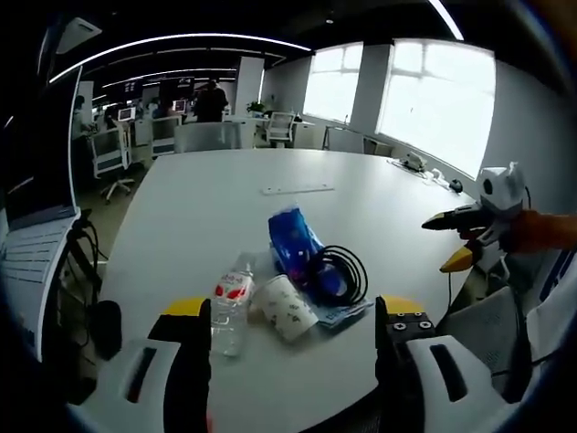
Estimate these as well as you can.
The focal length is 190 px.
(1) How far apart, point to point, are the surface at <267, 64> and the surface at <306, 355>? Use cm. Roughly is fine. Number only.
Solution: 720
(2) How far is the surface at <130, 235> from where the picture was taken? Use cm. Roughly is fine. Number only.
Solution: 35
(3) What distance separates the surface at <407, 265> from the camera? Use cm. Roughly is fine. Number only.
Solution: 40
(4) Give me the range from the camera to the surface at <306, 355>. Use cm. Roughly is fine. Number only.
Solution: 22
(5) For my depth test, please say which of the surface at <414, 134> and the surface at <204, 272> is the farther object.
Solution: surface at <414, 134>
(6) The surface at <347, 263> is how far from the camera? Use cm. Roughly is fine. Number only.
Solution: 34
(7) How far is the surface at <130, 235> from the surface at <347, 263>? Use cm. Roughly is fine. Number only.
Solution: 50
